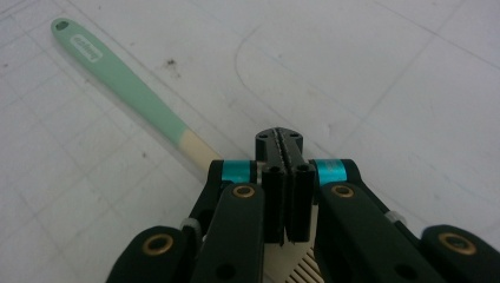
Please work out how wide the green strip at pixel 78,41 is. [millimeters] 13
